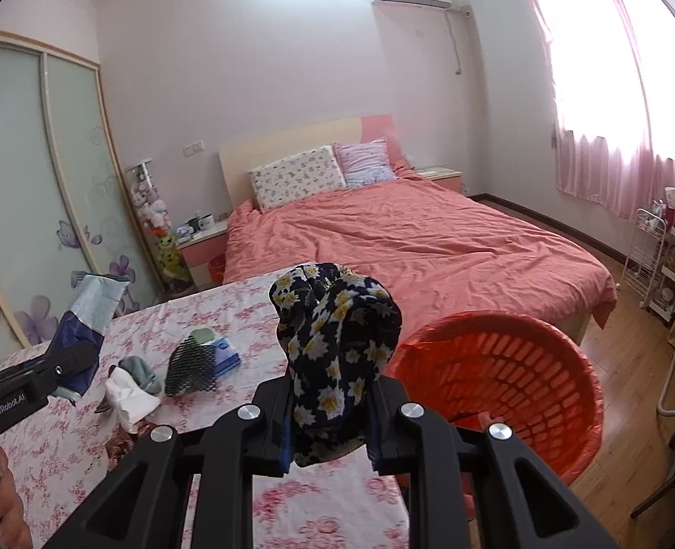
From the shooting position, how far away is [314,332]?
0.303 ft

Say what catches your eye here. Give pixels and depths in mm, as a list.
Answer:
- flowered cloth [337, 336]: 85 mm
- orange basket [512, 383]: 378 mm

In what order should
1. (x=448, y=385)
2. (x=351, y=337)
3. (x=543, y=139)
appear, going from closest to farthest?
(x=351, y=337) → (x=448, y=385) → (x=543, y=139)

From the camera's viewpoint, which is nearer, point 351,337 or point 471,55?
point 351,337

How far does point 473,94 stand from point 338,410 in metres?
3.300

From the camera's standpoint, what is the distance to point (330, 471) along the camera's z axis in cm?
21.7

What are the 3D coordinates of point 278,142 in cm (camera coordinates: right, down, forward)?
(-45.6, -103.2, 208.0)

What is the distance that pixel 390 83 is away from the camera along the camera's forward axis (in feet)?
7.076

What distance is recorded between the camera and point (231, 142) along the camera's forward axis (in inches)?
80.50

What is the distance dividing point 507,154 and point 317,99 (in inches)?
74.33

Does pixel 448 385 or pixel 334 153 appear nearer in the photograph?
pixel 448 385

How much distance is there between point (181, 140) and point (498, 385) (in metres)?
2.476

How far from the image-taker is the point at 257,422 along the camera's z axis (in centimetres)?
7.0

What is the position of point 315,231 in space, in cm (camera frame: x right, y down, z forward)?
(-11.4, -22.4, 151.3)

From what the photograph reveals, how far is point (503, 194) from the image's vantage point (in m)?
2.612

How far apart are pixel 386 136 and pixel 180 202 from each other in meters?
1.810

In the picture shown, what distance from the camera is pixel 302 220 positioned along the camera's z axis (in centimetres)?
167.7

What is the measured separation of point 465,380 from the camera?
416 mm
